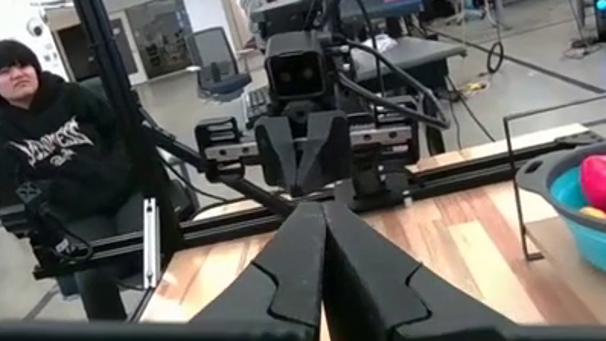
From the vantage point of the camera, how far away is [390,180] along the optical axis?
86.1cm

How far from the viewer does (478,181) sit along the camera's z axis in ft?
2.720

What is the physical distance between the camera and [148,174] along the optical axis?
0.834 m

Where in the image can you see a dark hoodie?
[47,159]

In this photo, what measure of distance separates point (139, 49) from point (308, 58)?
492.7 cm

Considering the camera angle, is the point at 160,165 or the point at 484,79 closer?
the point at 160,165

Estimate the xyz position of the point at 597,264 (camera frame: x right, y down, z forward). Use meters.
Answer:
(0.271, 0.086, 0.480)

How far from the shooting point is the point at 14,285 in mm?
3033

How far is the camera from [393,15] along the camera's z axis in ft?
3.739

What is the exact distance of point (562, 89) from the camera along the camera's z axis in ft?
12.154

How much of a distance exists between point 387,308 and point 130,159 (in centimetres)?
82.3

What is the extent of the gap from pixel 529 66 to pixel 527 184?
4438mm

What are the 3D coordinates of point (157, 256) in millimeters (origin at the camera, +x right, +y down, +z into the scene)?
(-240, 140, 813)

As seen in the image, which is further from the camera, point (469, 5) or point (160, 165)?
point (469, 5)

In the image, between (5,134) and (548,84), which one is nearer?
(5,134)

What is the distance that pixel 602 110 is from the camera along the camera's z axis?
324.3 cm

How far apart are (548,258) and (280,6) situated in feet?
1.245

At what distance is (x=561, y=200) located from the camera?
0.520 metres
